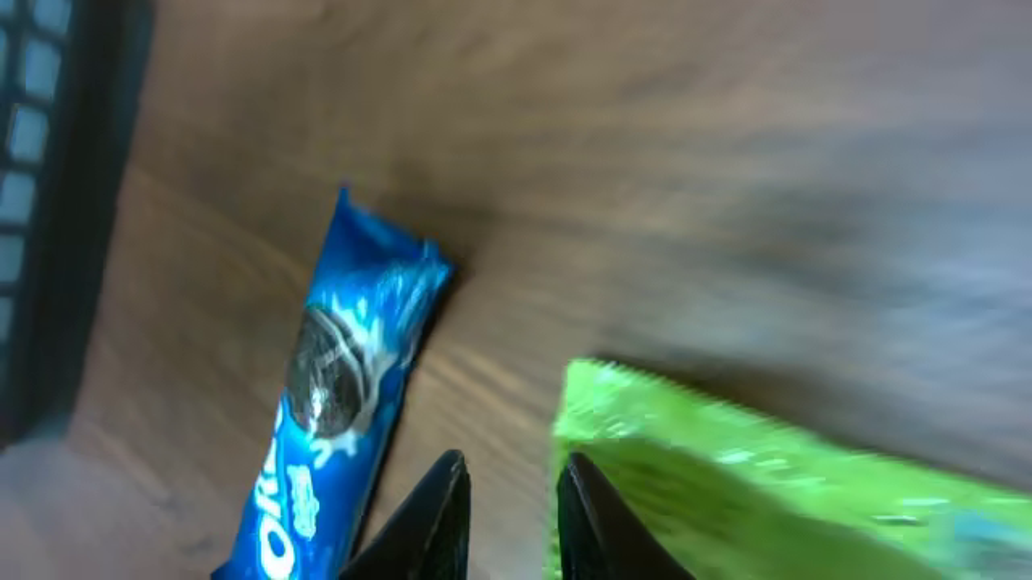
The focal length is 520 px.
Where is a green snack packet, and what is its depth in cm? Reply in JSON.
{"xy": [765, 505], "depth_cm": 14.1}
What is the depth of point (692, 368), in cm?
16.3
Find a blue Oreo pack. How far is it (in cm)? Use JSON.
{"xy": [381, 271], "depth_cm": 18.1}
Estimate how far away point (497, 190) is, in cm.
20.0
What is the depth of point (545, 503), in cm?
18.5
